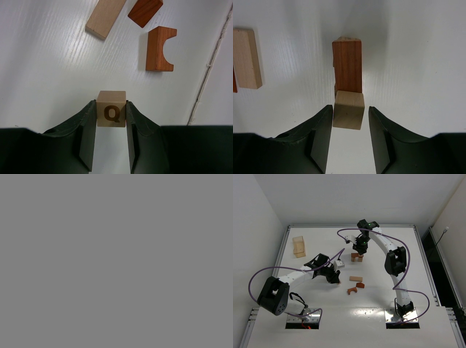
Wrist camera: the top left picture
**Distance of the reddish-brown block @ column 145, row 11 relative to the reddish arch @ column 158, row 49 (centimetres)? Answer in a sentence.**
Taking depth into account, the reddish arch @ column 158, row 49 and the reddish-brown block @ column 145, row 11 are 5.7 cm apart.

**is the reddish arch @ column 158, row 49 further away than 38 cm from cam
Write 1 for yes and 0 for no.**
0

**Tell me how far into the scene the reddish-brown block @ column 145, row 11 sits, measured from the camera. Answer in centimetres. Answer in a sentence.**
The distance from the camera to the reddish-brown block @ column 145, row 11 is 19.7 cm.

